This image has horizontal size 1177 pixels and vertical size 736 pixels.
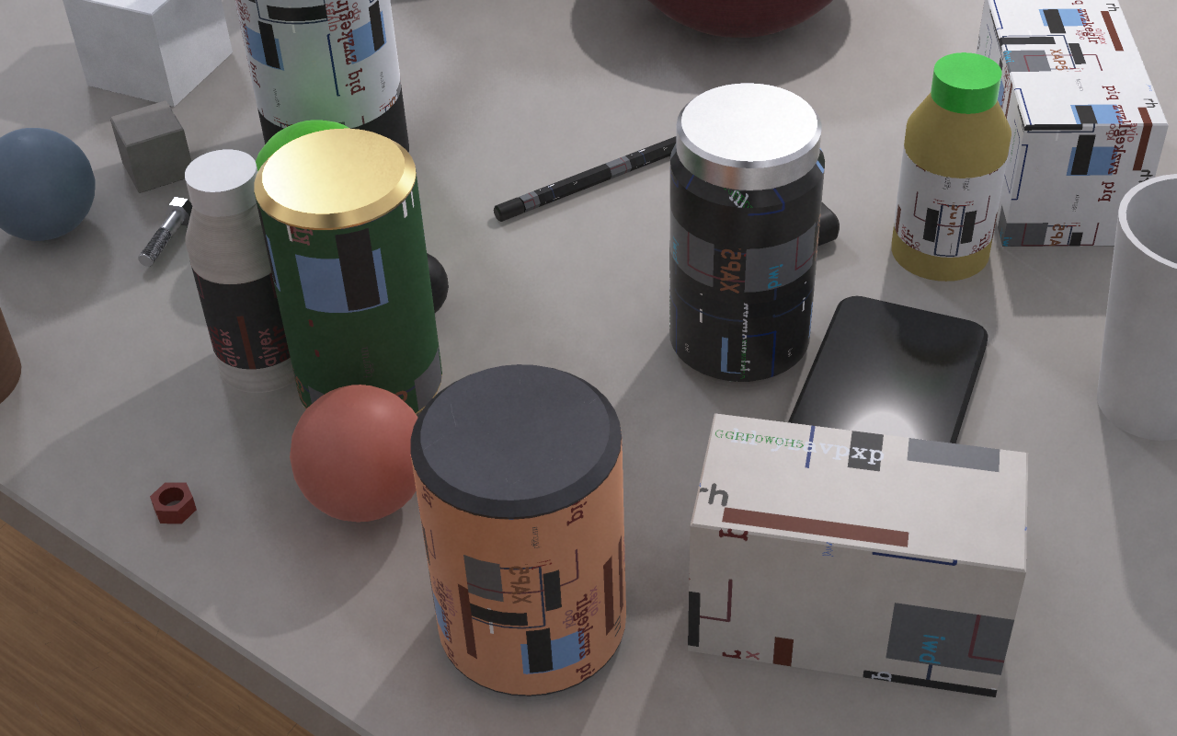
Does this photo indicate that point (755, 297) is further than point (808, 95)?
No

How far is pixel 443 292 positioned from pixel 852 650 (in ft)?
0.878

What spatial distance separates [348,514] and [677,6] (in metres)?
0.390

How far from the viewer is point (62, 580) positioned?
1.494 metres

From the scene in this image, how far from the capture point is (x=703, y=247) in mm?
675

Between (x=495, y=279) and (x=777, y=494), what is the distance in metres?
0.254

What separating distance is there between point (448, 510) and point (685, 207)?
194 millimetres

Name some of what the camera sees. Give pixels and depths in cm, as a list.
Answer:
- bolt [166,230]: 80.8 cm
- box [858,553]: 56.1 cm

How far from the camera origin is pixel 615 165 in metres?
0.837

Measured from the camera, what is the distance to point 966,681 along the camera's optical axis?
23.50 inches

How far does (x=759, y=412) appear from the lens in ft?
2.342

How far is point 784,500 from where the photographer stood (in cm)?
57.6

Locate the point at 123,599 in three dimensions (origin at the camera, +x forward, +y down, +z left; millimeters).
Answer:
(679, 98, 197)

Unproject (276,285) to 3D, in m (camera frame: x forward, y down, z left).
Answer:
(0.673, -0.035, 0.131)

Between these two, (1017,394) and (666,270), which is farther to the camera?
(666,270)

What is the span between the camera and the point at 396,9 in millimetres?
973

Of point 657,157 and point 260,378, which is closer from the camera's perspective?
point 260,378

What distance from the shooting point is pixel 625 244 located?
2.634 ft
